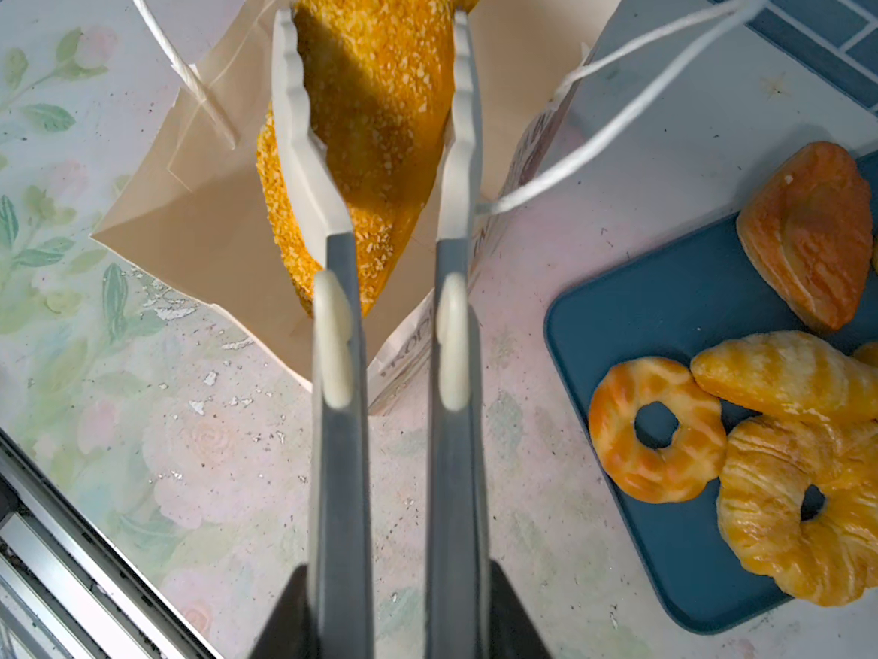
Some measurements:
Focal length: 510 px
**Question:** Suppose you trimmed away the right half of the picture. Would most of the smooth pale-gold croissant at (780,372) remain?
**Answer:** no

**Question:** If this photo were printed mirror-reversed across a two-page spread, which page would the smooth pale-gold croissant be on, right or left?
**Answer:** left

